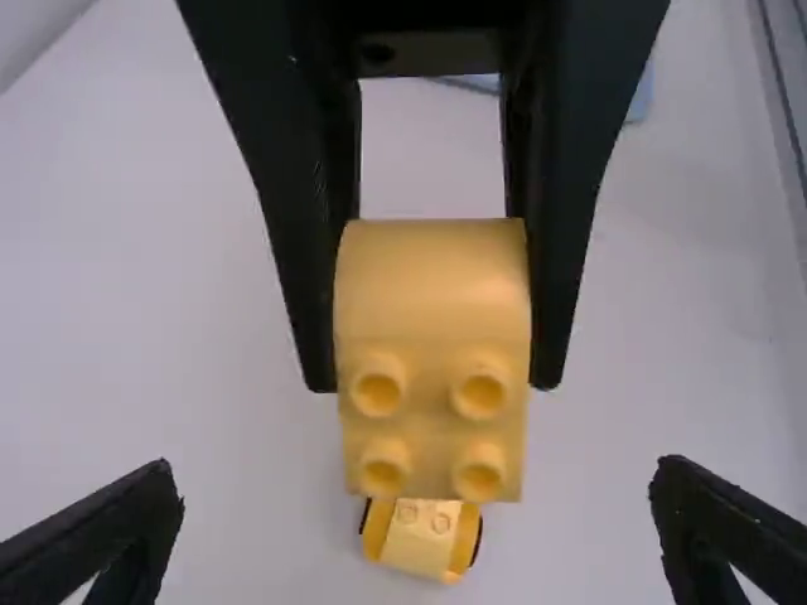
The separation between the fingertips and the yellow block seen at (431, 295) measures 4 centimeters.
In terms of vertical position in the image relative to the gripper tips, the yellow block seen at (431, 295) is further up.
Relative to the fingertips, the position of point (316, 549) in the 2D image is lower.
